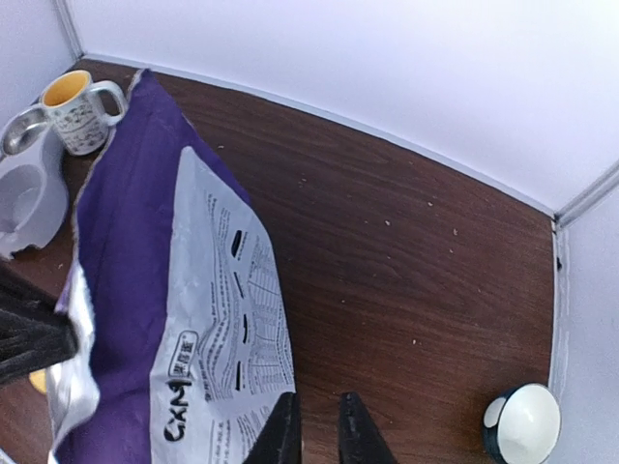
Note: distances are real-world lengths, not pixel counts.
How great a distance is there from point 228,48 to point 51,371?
1.906ft

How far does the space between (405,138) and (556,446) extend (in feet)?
1.94

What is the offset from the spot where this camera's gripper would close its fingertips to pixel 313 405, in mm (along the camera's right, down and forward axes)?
(-2, 147, 247)

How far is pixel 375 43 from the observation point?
43.5 centimetres

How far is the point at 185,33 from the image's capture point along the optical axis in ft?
1.68

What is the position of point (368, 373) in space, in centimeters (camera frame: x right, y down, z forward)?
(6.4, 17.2, 36.5)

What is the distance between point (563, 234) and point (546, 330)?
0.23 metres

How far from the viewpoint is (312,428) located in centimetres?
32.7

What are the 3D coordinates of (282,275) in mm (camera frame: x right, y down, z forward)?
(-40, 57, 410)

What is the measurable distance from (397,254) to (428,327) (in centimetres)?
10.9

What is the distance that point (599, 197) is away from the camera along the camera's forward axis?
0.45m

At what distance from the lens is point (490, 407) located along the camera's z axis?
0.33m

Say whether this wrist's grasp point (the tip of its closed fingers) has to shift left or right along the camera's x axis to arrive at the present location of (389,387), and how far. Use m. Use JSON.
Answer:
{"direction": "right", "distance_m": 0.089}

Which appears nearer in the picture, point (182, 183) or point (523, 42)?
point (182, 183)

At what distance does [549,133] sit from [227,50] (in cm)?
58.2

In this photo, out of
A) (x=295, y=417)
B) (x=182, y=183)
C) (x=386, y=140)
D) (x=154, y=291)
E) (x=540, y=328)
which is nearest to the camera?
(x=295, y=417)

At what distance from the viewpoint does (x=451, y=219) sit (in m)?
0.49

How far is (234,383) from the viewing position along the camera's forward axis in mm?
141

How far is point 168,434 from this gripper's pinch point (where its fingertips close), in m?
0.06

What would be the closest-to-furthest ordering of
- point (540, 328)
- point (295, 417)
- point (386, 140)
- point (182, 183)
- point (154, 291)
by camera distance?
1. point (295, 417)
2. point (154, 291)
3. point (182, 183)
4. point (540, 328)
5. point (386, 140)

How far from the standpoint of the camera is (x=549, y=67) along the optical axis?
349 millimetres

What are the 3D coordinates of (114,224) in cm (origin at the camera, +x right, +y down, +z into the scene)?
(-7.0, -0.2, 10.1)

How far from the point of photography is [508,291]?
44.2 cm

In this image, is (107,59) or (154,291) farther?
(107,59)

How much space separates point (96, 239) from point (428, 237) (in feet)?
1.46

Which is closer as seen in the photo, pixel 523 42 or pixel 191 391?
pixel 191 391

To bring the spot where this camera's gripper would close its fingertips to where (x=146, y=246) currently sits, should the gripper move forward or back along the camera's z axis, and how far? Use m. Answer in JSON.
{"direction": "forward", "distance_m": 0.019}
